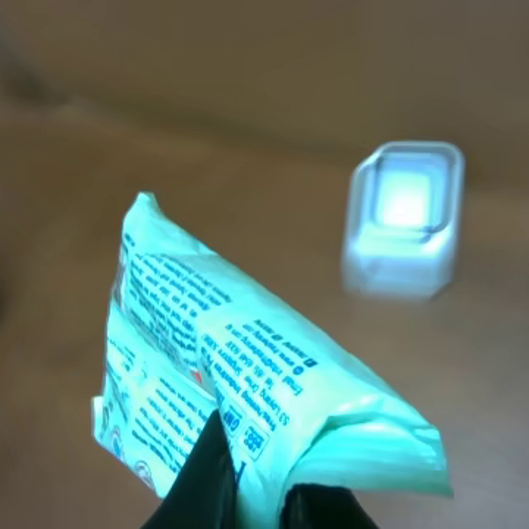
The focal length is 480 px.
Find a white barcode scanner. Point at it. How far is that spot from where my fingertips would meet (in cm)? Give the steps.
Where the fingertips would meet: pixel (260, 437), depth ≈ 9.5 cm
White barcode scanner: pixel (404, 203), depth ≈ 45.9 cm
Forward = object depth - fingertip depth = 45.9 - 9.5 = 36.4 cm
Right of the fingertips ≈ 13.8 cm
Down from the fingertips ≈ -9.2 cm
Total distance = sqrt(forward^2 + right^2 + down^2) = sqrt(36.4^2 + 13.8^2 + (-9.2)^2) = 40.0 cm
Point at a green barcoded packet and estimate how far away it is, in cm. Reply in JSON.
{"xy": [212, 347], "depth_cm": 9.1}
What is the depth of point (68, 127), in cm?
80.1
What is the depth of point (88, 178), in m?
0.713
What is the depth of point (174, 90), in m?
0.659
